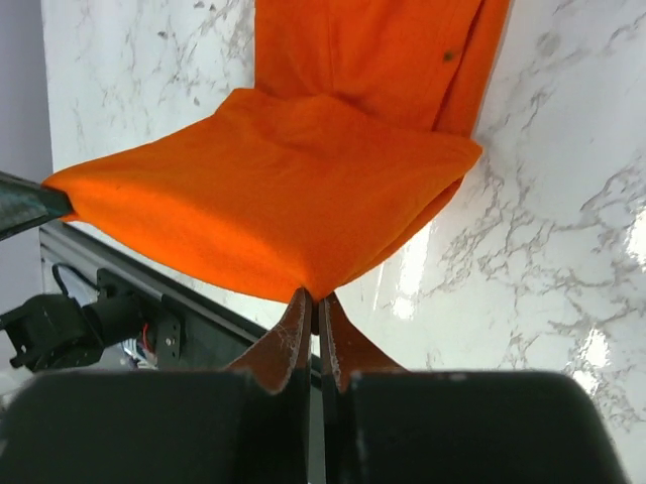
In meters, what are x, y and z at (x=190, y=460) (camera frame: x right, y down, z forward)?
(-0.010, 0.016, 0.029)

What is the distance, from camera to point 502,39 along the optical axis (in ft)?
0.809

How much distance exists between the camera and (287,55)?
1.066 ft

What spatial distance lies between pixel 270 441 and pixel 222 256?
0.441ft

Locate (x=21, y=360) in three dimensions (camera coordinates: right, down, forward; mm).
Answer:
(-308, 121, 402)

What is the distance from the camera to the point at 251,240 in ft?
0.536

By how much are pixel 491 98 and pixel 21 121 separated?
2.295 feet

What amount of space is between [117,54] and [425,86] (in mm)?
403

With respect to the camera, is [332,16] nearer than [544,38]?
No

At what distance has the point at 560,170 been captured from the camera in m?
0.242

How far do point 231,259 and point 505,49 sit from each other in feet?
0.706

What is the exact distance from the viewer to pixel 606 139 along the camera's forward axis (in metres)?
0.226

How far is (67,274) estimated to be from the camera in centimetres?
66.9

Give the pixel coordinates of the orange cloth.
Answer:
(273, 202)

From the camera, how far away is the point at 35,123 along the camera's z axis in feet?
2.090

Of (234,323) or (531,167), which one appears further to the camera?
(234,323)

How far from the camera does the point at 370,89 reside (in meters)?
0.291

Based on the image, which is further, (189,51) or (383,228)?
(189,51)
